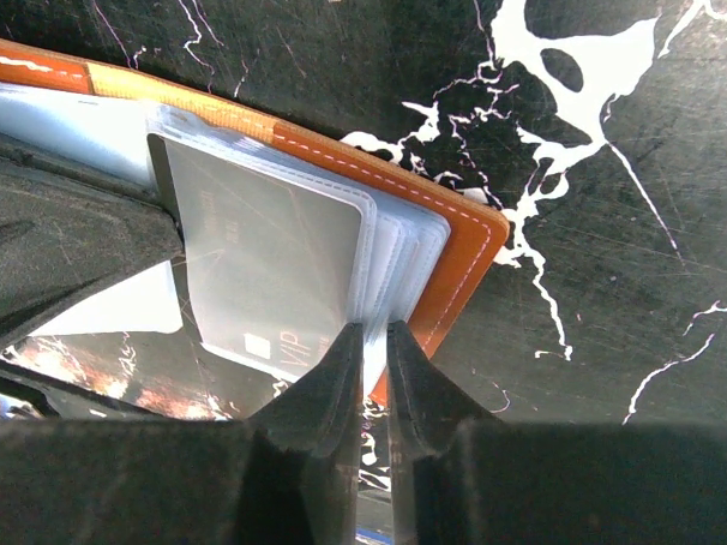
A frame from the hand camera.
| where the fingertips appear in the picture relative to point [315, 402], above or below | Above. |
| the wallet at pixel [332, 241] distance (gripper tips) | 34 mm. |
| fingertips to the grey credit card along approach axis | 9 mm. |
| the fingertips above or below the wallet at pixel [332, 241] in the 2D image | Below. |
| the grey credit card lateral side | Left. |
